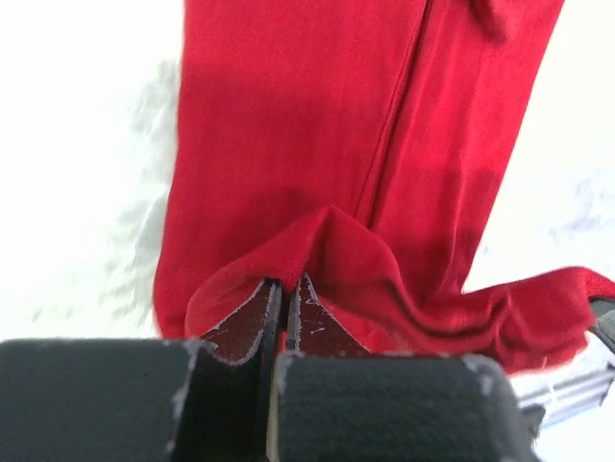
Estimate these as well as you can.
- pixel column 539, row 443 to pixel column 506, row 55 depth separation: 0.297 meters.
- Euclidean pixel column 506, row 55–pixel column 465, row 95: 0.042 meters.
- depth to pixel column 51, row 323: 0.186 meters.
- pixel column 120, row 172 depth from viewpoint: 0.176 meters.
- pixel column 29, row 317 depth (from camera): 0.181 meters.
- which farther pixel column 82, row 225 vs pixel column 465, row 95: Pixel column 465, row 95.
